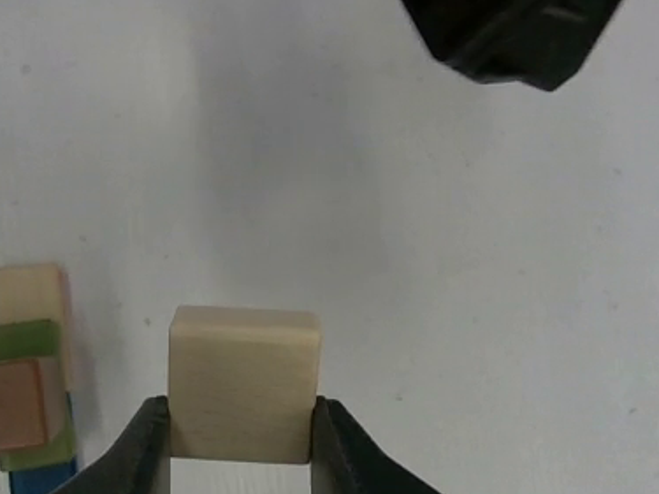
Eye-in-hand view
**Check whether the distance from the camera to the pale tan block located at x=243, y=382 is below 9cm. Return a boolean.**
false

